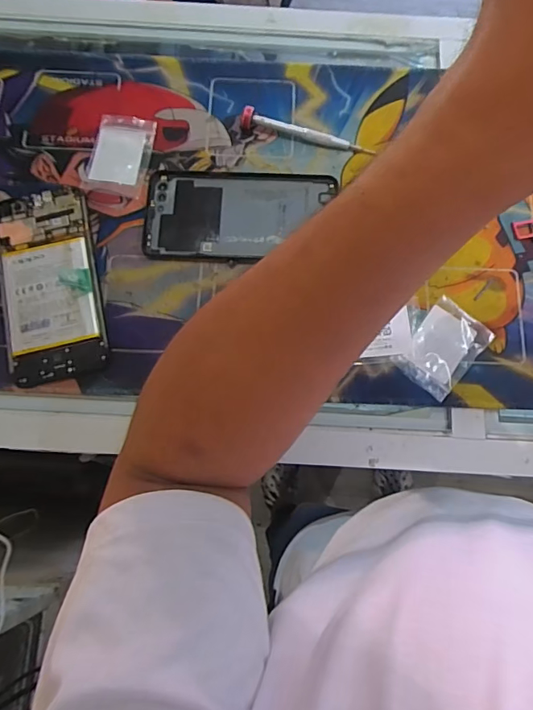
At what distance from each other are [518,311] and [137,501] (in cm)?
30.7

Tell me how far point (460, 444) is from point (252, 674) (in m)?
0.214

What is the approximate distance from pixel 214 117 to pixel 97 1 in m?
0.160

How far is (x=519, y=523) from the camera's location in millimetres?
340

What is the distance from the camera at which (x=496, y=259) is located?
0.364 meters

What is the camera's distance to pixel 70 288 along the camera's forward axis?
0.349m

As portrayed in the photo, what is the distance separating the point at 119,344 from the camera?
1.187 feet

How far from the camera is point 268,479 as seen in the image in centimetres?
129.6

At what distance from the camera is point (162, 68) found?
0.395 meters

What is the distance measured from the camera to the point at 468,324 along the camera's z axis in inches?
13.88

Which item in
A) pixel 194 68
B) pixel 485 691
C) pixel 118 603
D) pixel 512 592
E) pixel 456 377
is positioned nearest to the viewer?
pixel 485 691

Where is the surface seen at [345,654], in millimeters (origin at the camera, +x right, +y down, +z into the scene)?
(34, 127, 210)

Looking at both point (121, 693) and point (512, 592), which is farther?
point (512, 592)

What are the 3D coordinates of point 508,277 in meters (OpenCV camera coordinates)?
(0.194, -0.063, 0.360)

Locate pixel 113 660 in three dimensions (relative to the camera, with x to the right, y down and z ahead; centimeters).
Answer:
(-5.7, 11.3, 18.6)

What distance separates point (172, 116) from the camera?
0.386 metres

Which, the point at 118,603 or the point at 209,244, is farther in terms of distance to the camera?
the point at 209,244

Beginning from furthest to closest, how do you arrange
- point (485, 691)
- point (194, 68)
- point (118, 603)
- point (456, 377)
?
point (194, 68), point (456, 377), point (118, 603), point (485, 691)

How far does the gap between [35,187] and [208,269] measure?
155 millimetres

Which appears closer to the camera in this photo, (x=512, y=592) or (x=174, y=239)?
(x=512, y=592)

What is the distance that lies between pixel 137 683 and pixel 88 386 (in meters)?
0.212

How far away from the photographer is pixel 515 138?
114mm

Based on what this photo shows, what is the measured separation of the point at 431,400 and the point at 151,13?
416mm
